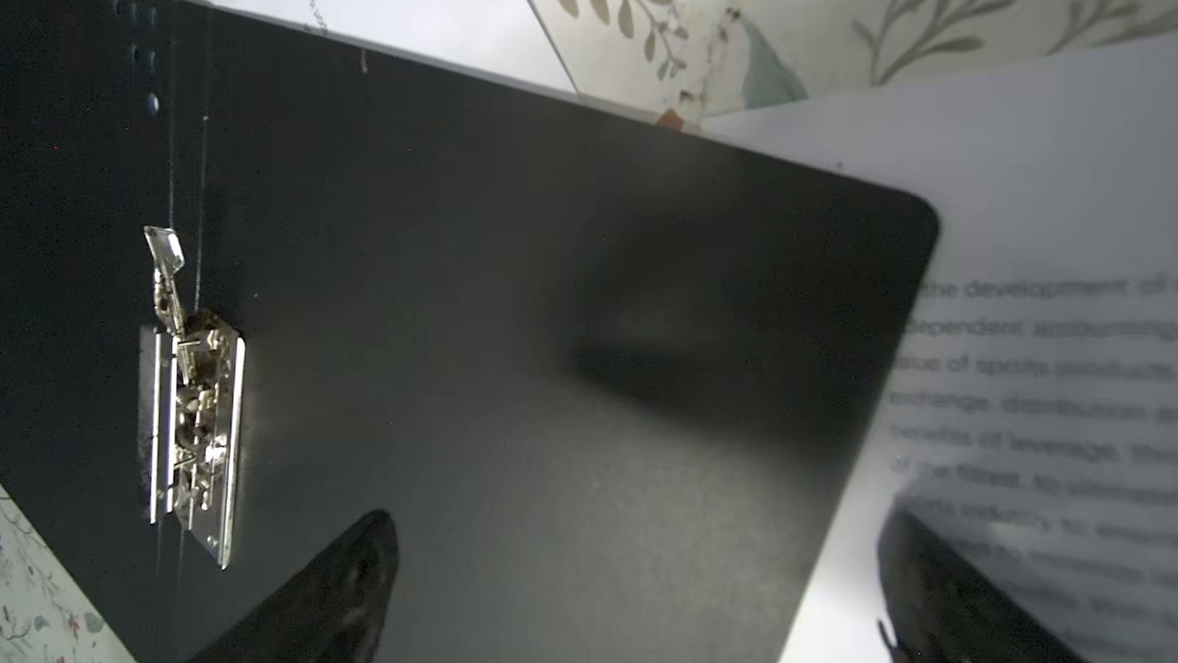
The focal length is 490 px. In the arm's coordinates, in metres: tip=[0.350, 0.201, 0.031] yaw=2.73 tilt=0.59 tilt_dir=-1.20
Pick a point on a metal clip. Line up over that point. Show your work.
Metal clip: at (192, 356)
Going straight down, the gripper lands at: (675, 485)
Gap right in the image: about -0.196 m
Gap up in the image: about 0.012 m
Image right, in the arm's axes = (cos(yaw), sin(yaw)) = (cos(2.73), sin(2.73)) = (-0.916, 0.400)
Image up, in the arm's axes = (-sin(yaw), cos(yaw)) = (-0.400, -0.916)
Move = gap right * image right + gap up * image up = -0.196 * (-0.916, 0.400) + 0.012 * (-0.400, -0.916) = (0.175, -0.089) m
Goal = tip + move = (0.350, 0.201) + (0.175, -0.089) = (0.525, 0.112) m
Length of the move = sqrt(0.175^2 + (-0.089)^2) = 0.196 m
Already lined up (within 0.02 m)? 0.196 >= 0.02, so no
